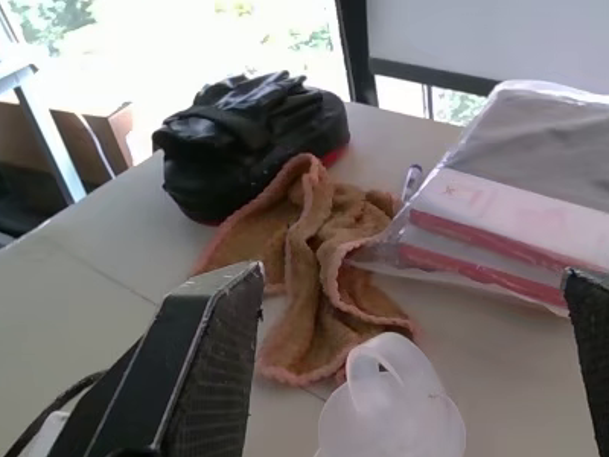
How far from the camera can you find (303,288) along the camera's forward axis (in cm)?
50.4

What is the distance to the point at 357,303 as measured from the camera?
47.7 centimetres

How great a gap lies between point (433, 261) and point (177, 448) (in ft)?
1.413

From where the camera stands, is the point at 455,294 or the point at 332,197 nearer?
the point at 455,294

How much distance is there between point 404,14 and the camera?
3.329ft

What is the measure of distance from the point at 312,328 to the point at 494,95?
330 mm

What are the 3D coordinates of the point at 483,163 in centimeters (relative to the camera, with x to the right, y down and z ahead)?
(15.5, -5.6, 51.4)

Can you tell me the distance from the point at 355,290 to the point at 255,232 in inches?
5.83

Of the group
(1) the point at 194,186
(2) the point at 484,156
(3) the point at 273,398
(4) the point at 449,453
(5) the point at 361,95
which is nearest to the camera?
(4) the point at 449,453

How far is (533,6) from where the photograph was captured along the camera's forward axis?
0.857 meters

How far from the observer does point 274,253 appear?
21.59 inches

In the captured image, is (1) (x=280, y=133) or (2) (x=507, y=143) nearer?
(2) (x=507, y=143)

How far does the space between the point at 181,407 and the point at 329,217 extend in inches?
20.05

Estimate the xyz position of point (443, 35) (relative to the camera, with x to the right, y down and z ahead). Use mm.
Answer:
(229, -315, 986)

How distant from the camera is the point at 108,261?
621mm

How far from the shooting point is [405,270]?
48.3 cm

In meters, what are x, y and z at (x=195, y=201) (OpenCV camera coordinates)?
(-0.109, -0.027, 0.626)

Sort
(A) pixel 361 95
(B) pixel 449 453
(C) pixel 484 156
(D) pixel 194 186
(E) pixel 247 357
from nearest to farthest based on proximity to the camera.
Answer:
(E) pixel 247 357 < (B) pixel 449 453 < (C) pixel 484 156 < (D) pixel 194 186 < (A) pixel 361 95

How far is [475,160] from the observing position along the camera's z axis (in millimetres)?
517

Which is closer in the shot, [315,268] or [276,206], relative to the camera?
[315,268]

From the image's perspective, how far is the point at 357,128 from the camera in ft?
2.437

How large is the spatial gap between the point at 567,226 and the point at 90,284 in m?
0.436

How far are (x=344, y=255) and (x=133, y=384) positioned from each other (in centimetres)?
41.4
